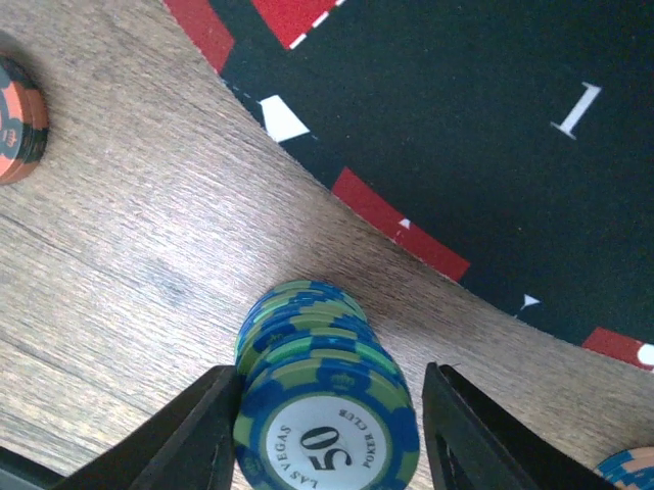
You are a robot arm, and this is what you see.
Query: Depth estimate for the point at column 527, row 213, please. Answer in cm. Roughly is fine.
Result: Somewhere near 11 centimeters.
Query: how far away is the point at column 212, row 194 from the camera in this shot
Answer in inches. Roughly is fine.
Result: Depth: 5 inches.
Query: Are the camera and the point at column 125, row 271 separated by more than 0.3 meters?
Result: No.
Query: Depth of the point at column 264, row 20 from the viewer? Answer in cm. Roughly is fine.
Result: It's roughly 10 centimeters from the lens.
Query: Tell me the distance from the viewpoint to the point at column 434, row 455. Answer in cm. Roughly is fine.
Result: Roughly 9 centimeters.
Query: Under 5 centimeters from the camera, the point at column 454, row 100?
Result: No.
